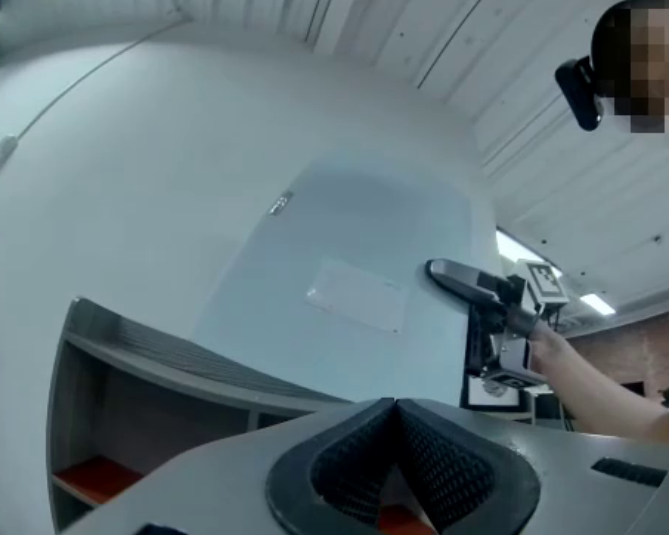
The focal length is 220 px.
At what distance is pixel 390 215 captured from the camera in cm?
24.2

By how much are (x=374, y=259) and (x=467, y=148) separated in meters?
1.169

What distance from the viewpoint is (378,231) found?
0.751 ft

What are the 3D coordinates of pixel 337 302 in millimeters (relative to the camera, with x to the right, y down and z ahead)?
(2, 30, 191)

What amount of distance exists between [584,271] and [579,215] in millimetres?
1302

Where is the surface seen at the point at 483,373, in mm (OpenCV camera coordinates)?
(164, 119, 196)

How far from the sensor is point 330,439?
0.065m

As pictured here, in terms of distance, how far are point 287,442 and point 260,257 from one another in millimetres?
155

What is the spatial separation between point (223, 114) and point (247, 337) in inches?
30.17

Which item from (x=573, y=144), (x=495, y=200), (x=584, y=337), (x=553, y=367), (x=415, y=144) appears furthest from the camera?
(x=584, y=337)

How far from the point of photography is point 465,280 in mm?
202

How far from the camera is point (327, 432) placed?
0.070 metres

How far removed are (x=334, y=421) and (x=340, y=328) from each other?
103mm

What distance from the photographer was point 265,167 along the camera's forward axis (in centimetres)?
58.1

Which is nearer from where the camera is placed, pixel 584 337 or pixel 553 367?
pixel 553 367

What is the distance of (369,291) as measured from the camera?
20.0cm

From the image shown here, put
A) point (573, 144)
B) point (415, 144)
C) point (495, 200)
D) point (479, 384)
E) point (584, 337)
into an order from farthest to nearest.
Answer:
1. point (584, 337)
2. point (495, 200)
3. point (573, 144)
4. point (415, 144)
5. point (479, 384)

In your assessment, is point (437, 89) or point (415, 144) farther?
point (437, 89)

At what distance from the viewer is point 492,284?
0.197 m

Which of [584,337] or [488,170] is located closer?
[488,170]

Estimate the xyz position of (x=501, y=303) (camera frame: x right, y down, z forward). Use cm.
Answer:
(17.9, 3.7, 19.5)

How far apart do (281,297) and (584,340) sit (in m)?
6.417

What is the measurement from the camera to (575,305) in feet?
8.328
